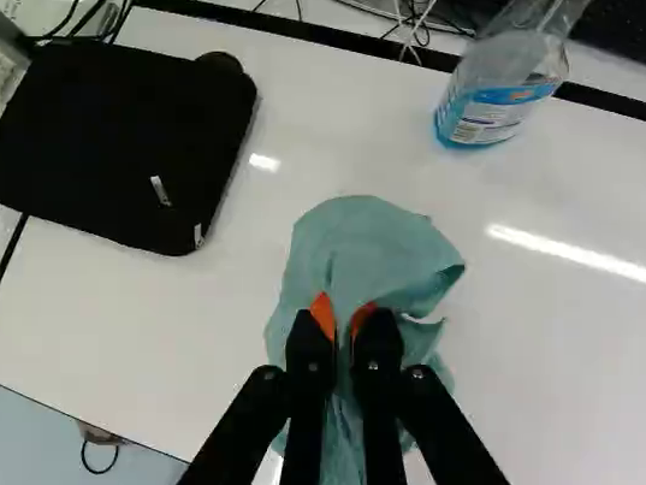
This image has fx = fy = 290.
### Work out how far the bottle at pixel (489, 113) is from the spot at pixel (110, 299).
A string stretched from the bottle at pixel (489, 113) to the spot at pixel (110, 299) would measure 49.5 cm.

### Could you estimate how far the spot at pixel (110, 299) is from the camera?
The camera sees the spot at pixel (110, 299) at a depth of 36.3 cm.

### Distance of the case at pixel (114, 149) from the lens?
Looking through the camera, the case at pixel (114, 149) is about 37.1 cm away.

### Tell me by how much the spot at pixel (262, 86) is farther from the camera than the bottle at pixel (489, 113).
The spot at pixel (262, 86) is more remote from the camera than the bottle at pixel (489, 113) by 11.0 cm.

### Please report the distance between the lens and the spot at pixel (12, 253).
The spot at pixel (12, 253) is at a depth of 38.4 cm.

